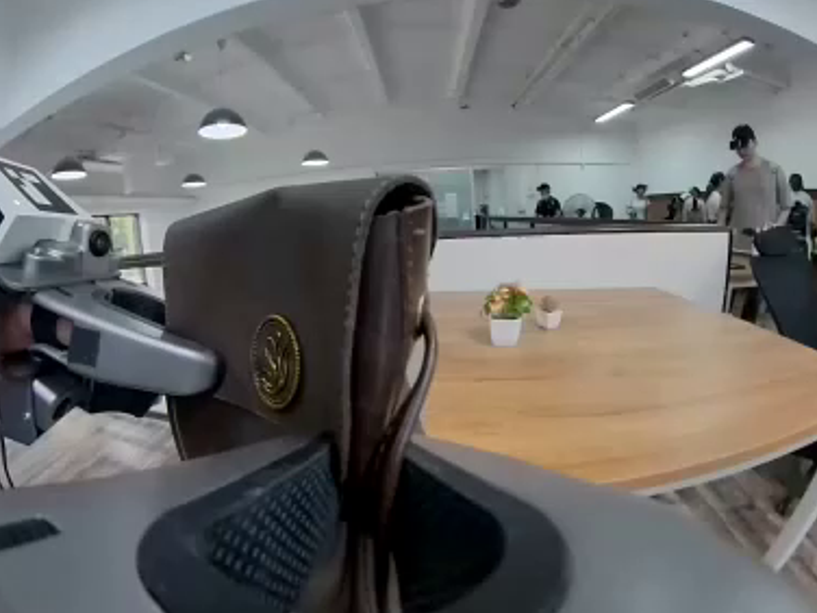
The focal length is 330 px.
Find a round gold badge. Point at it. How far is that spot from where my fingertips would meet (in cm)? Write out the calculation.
Where the fingertips would meet: pixel (352, 427), depth ≈ 10.7 cm
Round gold badge: pixel (292, 340), depth ≈ 11.0 cm
Ahead = object depth - fingertip depth = 11.0 - 10.7 = 0.3 cm
Right of the fingertips ≈ -2.1 cm
Down from the fingertips ≈ -3.0 cm
Straight-line distance = √(ahead² + right² + down²) = √(0.3² + (-2.1)² + (-3.0)²) = 3.7 cm
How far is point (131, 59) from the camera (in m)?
1.445
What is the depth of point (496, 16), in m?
3.219
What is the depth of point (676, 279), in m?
1.140
